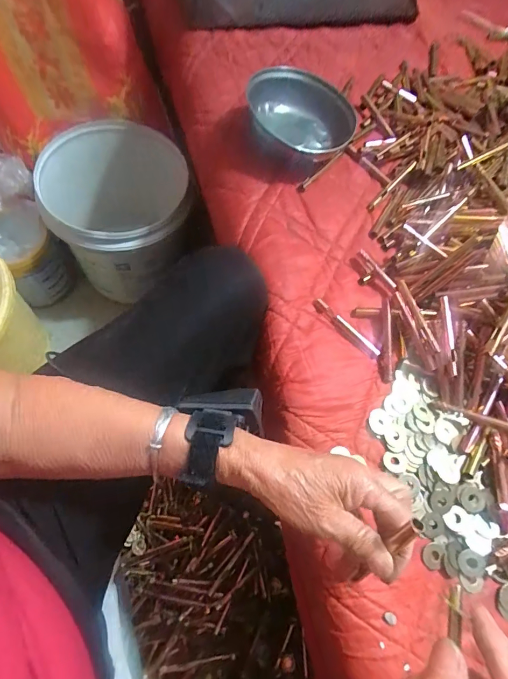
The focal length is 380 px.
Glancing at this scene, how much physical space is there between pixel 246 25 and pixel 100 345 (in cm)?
54.8

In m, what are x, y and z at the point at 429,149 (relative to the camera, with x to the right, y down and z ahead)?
(0.232, -0.250, 0.503)

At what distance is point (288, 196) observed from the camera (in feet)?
1.546

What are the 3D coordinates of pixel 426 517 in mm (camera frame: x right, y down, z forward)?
(158, 163, 350)

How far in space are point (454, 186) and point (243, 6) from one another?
394 millimetres

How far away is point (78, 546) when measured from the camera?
1.125ft

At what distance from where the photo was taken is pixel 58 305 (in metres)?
0.860

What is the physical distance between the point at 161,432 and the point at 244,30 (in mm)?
608

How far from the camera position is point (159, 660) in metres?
0.549

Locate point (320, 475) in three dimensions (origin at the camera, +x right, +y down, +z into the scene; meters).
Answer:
(0.047, 0.095, 0.268)

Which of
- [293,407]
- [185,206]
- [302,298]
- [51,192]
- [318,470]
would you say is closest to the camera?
[318,470]

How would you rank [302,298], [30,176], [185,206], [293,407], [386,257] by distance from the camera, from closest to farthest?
1. [293,407]
2. [302,298]
3. [386,257]
4. [185,206]
5. [30,176]

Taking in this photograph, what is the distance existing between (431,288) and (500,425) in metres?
0.155

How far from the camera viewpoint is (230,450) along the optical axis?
27.6cm

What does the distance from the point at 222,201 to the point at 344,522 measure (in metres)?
0.397

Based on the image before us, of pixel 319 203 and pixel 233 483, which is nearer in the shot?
pixel 233 483

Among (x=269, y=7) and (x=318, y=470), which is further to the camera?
(x=269, y=7)

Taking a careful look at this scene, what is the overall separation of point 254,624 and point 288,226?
564 millimetres

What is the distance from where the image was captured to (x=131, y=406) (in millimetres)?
296

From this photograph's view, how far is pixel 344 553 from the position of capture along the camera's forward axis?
330 millimetres

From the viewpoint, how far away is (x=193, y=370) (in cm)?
40.2

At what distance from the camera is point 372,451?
369 mm

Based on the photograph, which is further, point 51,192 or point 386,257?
point 51,192
